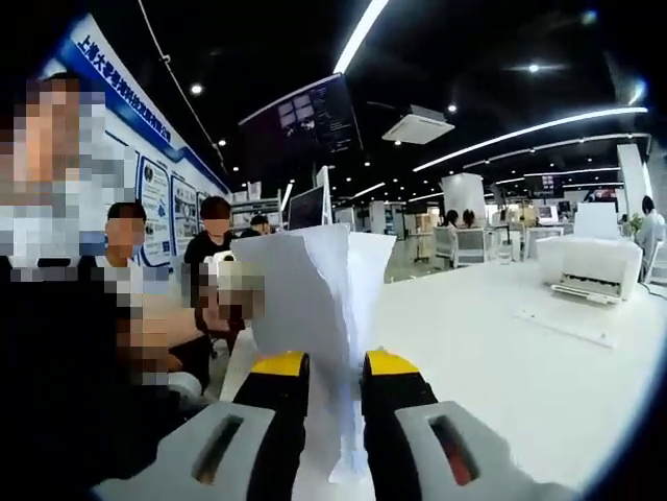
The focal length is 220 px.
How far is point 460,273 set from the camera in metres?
0.788

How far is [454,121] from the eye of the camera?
8.854 feet

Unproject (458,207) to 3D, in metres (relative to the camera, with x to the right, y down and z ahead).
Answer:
(3.561, -1.336, 5.474)

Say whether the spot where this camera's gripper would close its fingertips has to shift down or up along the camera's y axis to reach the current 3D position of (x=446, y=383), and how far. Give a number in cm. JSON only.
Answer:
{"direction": "down", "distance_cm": 11.4}

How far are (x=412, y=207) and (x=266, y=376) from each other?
5.656 m

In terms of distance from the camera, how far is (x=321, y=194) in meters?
0.813

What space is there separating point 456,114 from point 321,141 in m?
3.344

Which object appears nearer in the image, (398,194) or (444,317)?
(444,317)

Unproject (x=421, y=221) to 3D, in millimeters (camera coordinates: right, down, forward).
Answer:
(2249, -820, 5275)

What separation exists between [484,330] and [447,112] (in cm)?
367.2

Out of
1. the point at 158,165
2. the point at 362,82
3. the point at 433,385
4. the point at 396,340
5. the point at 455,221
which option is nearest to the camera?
the point at 433,385

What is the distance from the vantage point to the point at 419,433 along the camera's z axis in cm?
4.6

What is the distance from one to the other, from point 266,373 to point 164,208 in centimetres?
264.8

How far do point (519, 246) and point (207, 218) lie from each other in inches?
182.95

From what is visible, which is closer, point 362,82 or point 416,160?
point 362,82

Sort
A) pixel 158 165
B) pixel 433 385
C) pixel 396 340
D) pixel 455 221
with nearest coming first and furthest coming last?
pixel 433 385 → pixel 396 340 → pixel 158 165 → pixel 455 221

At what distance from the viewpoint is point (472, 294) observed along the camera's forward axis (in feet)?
1.739

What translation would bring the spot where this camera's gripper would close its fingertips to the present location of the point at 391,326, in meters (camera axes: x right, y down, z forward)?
(0.110, 0.097, 0.306)

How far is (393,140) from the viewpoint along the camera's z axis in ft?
11.028

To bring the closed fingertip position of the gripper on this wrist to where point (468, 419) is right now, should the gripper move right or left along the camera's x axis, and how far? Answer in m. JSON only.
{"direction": "right", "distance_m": 0.033}

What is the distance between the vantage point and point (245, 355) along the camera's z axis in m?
0.347

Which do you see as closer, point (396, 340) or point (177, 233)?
point (396, 340)

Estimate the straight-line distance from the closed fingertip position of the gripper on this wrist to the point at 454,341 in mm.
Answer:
297

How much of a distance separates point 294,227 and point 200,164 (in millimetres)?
3259

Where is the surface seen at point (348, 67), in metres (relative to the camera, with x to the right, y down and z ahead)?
(0.144, -1.815, 1.559)

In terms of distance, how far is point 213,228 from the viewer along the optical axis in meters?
1.176

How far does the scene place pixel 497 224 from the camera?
8.945 feet
